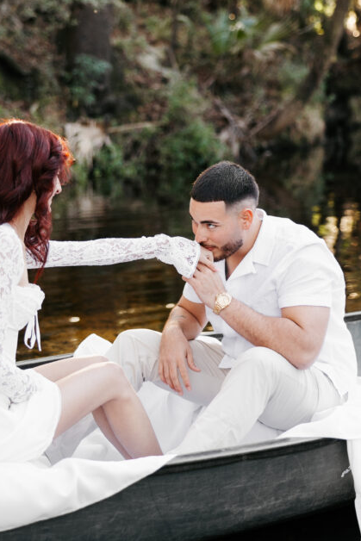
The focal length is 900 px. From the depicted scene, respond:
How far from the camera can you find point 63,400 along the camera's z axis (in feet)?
11.5

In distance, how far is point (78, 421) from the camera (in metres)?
3.80

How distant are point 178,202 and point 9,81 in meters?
5.26

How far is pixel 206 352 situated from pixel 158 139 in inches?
610

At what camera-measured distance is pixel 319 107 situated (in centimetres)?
2623

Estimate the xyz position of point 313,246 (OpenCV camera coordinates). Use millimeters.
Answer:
(564, -102, 3873)

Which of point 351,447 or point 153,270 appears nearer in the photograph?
point 351,447

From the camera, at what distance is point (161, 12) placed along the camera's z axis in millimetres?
24455

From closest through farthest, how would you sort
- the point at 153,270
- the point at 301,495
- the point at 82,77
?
1. the point at 301,495
2. the point at 153,270
3. the point at 82,77

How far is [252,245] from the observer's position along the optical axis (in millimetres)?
3949

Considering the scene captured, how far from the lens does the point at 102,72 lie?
18175mm

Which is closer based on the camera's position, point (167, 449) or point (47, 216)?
point (47, 216)

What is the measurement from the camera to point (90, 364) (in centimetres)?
388

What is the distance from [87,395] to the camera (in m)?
3.56

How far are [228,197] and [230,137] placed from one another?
1752 centimetres

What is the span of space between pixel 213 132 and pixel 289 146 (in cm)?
475

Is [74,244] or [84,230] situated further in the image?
[84,230]

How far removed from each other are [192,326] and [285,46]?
19.1m

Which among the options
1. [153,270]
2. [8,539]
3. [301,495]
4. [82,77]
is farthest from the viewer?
[82,77]

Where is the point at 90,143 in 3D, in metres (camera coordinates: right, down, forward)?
(-1.79, -2.54, 17.89)

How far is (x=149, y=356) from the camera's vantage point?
425cm

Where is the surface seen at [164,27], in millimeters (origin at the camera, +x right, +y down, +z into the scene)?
(-424, -6323, 23327)

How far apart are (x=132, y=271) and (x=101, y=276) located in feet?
1.42
